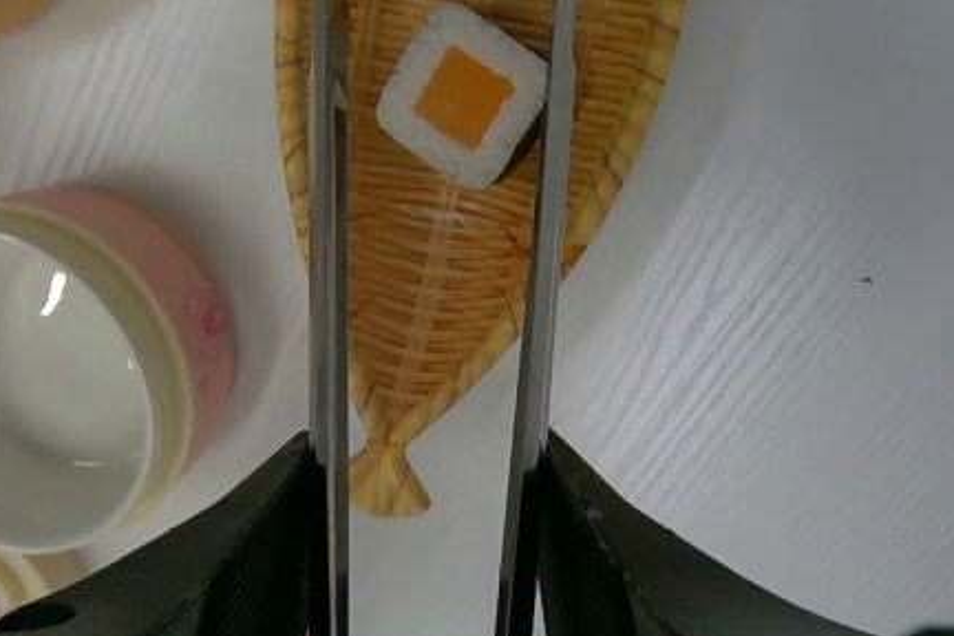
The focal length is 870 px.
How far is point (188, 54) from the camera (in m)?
0.28
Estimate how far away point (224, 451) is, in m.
0.32
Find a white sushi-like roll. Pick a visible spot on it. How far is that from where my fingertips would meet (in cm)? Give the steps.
Where the fingertips would meet: pixel (424, 440), depth ≈ 14.9 cm
White sushi-like roll: pixel (462, 96), depth ≈ 23.4 cm
Forward = object depth − fingertip depth = 23.4 − 14.9 = 8.5 cm
Right of the fingertips ≈ 0.8 cm
Down from the fingertips ≈ -8.2 cm
Straight-line distance = √(forward² + right² + down²) = √(8.5² + 0.8² + (-8.2)²) = 11.8 cm
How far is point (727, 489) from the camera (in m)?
0.29
